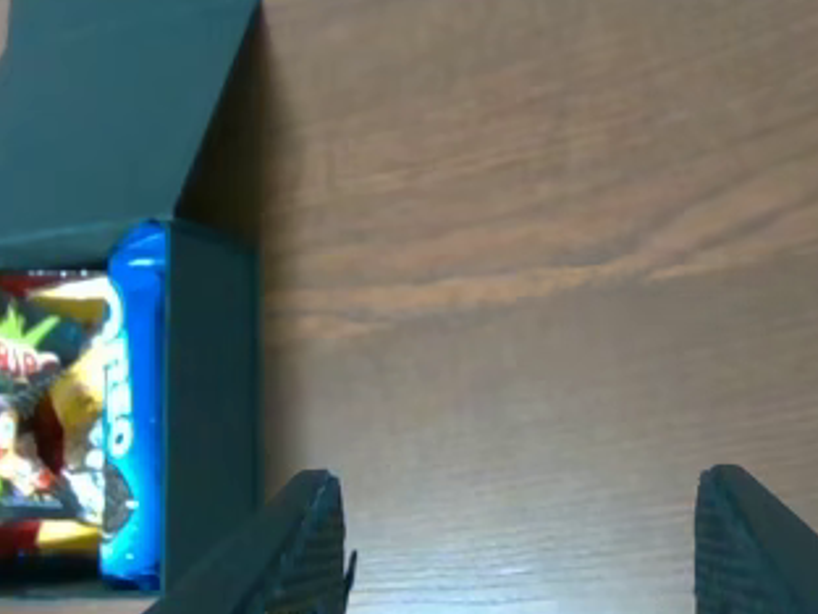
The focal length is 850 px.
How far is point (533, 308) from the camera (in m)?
0.451
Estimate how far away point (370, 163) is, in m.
0.496
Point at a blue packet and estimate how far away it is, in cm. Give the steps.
Location: (129, 560)
Endpoints: (131, 583), (138, 226)
Size in pixels = √((138 - 131)² + (583 - 226)²) = 357 px
Actual size ≈ 17.3 cm
Distance from the camera = focal length × actual size / size in pixels = 850 × 17.3 / 357 = 41.2 cm
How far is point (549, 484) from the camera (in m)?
0.430
